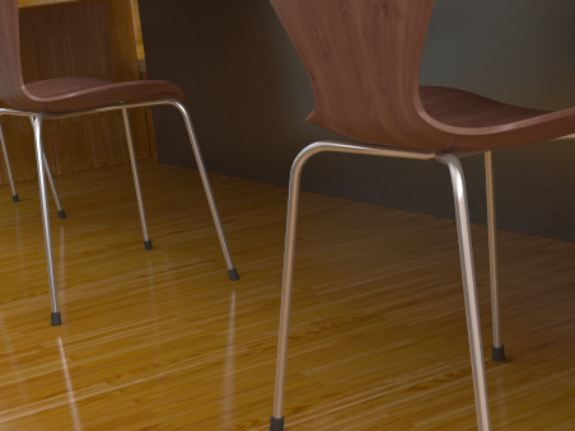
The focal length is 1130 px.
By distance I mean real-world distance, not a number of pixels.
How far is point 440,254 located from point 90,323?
684 millimetres

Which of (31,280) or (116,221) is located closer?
(31,280)

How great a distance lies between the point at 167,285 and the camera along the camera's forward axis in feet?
7.15

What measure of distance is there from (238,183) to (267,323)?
55.0 inches

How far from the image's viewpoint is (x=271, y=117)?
10.1ft

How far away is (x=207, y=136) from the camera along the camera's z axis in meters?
3.44

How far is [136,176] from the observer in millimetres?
2444

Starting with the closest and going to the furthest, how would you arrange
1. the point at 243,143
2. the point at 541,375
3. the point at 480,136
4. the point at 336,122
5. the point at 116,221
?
the point at 480,136 < the point at 336,122 < the point at 541,375 < the point at 116,221 < the point at 243,143

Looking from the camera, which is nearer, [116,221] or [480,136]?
[480,136]

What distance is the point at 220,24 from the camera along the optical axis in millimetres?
3229

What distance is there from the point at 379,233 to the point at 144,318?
0.65 m

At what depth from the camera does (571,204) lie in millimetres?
2152

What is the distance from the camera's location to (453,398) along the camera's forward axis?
1.46 metres

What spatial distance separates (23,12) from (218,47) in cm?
78

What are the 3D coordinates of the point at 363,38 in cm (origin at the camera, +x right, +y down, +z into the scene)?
(8, -18, 112)

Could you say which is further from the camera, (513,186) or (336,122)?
(513,186)

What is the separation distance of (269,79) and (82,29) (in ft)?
3.23

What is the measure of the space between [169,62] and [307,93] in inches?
32.2

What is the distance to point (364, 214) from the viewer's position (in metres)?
2.63

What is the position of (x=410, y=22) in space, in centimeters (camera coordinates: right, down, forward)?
(11, -18, 105)

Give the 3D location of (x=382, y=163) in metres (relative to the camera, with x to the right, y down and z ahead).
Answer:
(0.22, -0.12, 2.67)

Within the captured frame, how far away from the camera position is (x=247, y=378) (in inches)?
63.6

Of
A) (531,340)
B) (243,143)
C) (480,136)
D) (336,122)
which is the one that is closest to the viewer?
(480,136)
